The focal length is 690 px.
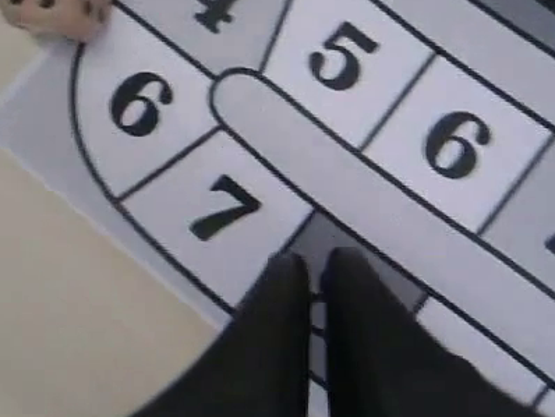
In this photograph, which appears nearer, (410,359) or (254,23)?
(410,359)

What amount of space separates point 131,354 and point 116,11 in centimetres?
11.9

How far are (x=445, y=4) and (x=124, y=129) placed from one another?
0.119 meters

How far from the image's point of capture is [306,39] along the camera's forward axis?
0.765ft

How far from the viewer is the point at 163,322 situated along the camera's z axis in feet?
0.787

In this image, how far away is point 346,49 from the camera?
9.15 inches

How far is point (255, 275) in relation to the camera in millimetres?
237

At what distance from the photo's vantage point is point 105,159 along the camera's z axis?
0.240 metres

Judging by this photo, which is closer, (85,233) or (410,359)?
(410,359)

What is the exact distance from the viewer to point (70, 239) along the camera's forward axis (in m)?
0.242

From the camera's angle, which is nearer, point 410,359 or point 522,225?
point 410,359

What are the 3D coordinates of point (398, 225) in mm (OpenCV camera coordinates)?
(41, 6, 232)

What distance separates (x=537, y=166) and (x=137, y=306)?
14.3cm

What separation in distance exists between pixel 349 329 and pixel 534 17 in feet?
0.579

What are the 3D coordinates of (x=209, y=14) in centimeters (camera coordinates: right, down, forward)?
(-2.4, -6.8, 23.6)

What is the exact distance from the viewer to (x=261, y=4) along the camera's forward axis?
0.234 m

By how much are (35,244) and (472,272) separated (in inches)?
5.87

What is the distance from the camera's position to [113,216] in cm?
24.0

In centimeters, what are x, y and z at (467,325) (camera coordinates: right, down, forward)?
(6.3, 3.8, 23.2)

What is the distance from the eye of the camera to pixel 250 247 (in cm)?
23.7

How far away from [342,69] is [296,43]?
1.8 centimetres
